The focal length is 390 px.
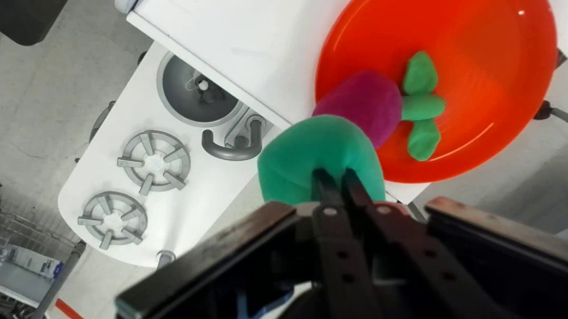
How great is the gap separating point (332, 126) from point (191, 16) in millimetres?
173

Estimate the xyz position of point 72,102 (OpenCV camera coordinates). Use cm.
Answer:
(-63.5, -17.3, 113.4)

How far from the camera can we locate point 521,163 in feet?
4.356

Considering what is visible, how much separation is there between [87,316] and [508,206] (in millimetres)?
1647

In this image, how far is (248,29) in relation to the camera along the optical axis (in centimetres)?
29.9

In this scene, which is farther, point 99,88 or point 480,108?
point 99,88

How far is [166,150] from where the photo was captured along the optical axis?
0.737 meters

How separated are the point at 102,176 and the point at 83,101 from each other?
1.608 feet

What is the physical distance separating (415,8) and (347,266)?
0.848ft

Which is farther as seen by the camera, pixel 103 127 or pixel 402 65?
pixel 103 127

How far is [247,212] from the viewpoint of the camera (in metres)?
1.365

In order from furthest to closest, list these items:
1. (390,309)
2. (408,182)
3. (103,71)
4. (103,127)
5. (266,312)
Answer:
1. (103,71)
2. (103,127)
3. (408,182)
4. (266,312)
5. (390,309)

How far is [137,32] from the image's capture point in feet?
3.488

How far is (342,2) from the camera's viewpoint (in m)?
0.295

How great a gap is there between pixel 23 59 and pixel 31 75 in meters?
0.048

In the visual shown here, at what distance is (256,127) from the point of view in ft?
2.280

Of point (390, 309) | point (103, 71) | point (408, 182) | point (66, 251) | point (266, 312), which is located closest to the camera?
point (390, 309)

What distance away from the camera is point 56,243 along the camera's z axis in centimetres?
124.0

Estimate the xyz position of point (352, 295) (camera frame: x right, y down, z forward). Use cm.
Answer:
(1.5, 2.9, 8.3)

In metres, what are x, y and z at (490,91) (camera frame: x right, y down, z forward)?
(0.171, -0.057, 0.327)

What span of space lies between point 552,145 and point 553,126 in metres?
0.070

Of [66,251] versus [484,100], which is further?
[66,251]

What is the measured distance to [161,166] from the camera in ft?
2.455
